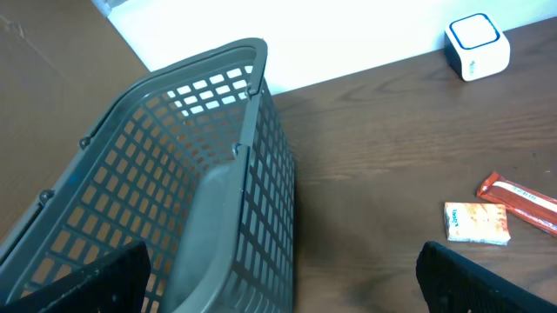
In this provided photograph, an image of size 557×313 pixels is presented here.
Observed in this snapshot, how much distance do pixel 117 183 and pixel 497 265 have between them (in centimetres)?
55.8

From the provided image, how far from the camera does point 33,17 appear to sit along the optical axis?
0.524 metres

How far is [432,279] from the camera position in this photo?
0.086 metres

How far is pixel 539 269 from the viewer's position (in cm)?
35.0

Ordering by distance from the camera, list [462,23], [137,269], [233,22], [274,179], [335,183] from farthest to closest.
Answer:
1. [233,22]
2. [462,23]
3. [335,183]
4. [274,179]
5. [137,269]

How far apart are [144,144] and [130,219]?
14.0cm

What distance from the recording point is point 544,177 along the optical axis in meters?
0.415

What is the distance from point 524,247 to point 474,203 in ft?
0.266

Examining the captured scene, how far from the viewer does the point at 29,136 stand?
477mm

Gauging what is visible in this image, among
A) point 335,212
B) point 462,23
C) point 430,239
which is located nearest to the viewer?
point 430,239

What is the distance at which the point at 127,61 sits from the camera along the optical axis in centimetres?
71.8

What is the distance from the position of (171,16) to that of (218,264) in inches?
26.68

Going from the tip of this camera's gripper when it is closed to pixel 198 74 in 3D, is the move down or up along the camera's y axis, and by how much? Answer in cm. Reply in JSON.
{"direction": "up", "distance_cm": 17.5}

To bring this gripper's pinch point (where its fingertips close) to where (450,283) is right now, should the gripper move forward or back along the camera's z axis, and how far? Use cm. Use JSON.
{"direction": "back", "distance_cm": 1.8}

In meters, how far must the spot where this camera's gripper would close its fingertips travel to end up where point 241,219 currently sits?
0.138

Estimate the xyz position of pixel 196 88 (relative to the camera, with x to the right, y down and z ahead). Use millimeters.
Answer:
(-152, -122, 508)

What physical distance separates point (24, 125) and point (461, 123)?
0.778 meters

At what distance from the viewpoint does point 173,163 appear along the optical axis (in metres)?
0.583

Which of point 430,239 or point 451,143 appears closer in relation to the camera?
point 430,239

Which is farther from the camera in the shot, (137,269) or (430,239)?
(430,239)

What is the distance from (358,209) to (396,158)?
128 mm

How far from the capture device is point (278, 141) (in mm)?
447

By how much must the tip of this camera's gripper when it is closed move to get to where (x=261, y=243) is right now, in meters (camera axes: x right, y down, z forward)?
(-0.019, 0.056, 0.197)

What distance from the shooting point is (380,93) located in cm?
66.8

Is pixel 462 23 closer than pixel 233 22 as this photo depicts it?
Yes

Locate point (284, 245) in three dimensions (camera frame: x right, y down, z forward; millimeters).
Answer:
(5, 123, 389)

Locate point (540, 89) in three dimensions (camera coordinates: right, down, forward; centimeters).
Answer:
(47.9, -12.4, 51.6)
